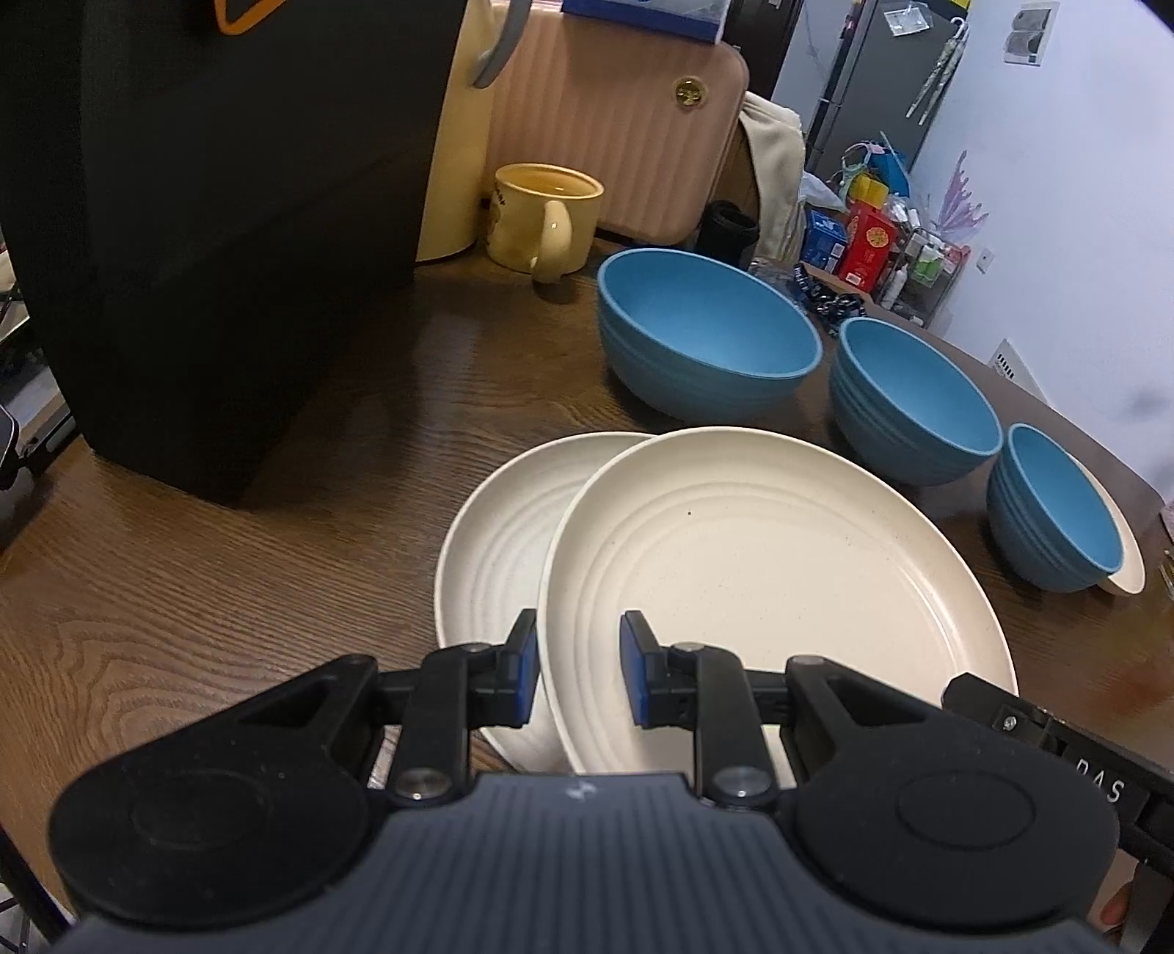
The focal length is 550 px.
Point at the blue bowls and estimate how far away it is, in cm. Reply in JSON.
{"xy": [704, 330], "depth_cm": 39.2}
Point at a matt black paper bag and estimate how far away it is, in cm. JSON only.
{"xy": [183, 221], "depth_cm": 14.5}
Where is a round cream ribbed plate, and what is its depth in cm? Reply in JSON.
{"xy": [770, 581], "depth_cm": 19.8}
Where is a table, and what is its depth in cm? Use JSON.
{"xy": [257, 588], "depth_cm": 21.9}
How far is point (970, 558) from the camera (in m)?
0.335
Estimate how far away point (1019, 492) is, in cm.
29.7
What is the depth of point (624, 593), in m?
0.178
